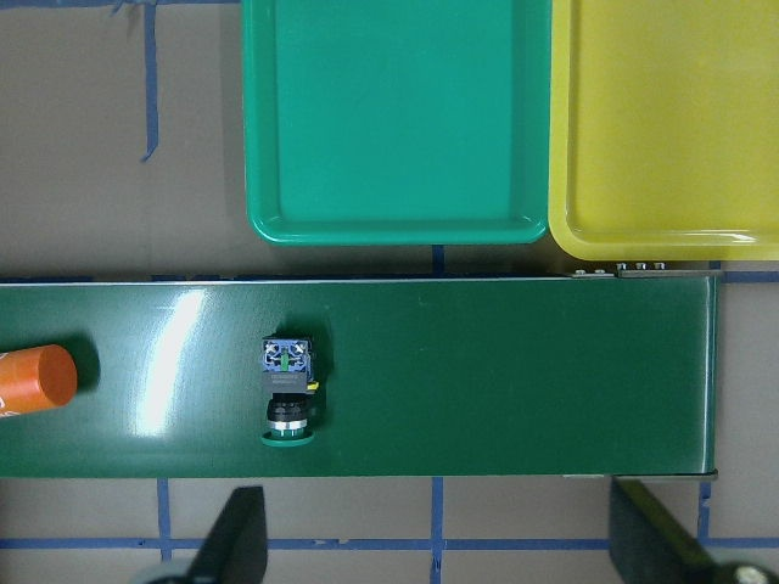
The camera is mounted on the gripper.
Query: Ignoring left-right and up-down, how far ahead of the fingers along the gripper's pointing direction is the orange cylinder? Give it in mm.
Result: 239 mm
Query: Which side of the fingers is the orange cylinder on, and how far over? Give it in mm.
Result: 264 mm to the left
